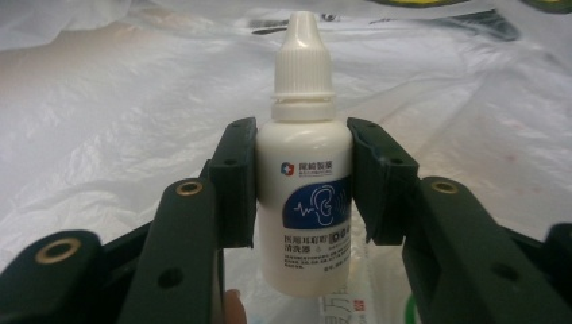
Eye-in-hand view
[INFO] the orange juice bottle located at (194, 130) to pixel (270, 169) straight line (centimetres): no orange juice bottle visible
